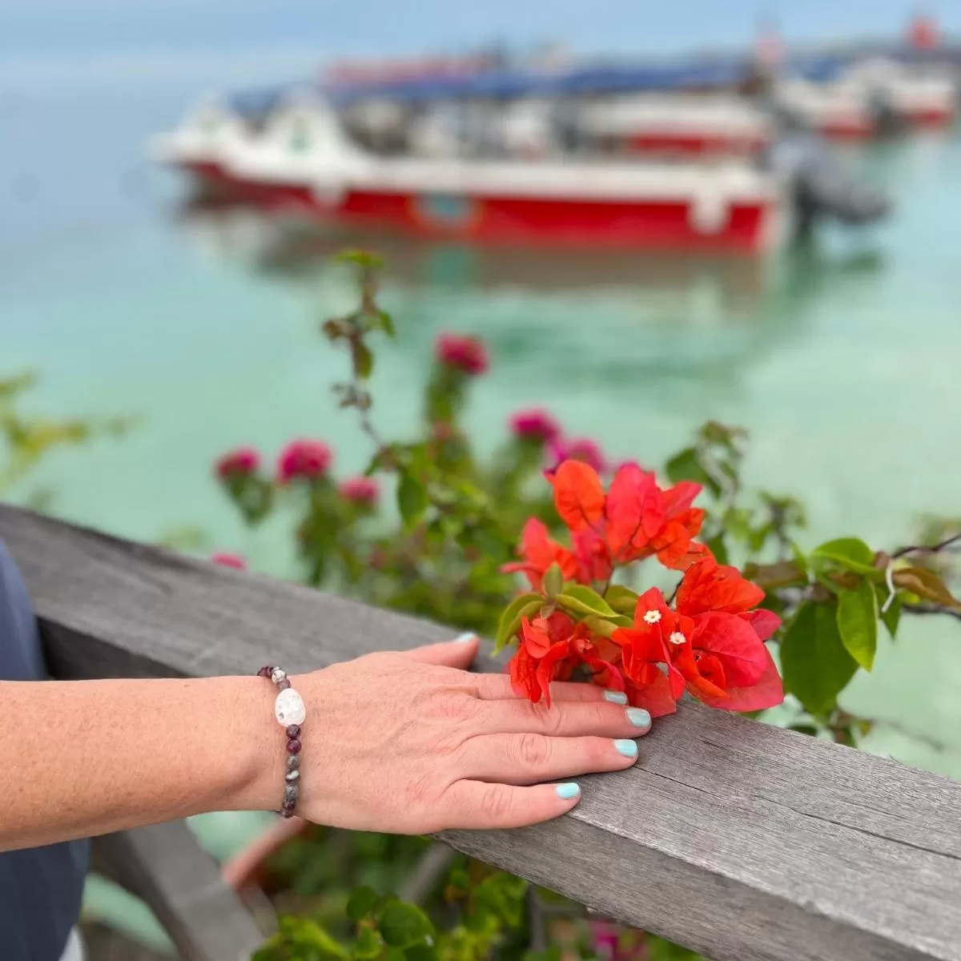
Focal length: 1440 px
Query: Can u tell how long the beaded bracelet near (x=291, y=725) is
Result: Approx. 2.4 in.
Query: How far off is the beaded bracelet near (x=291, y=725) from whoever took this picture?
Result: Approx. 24.0 in.
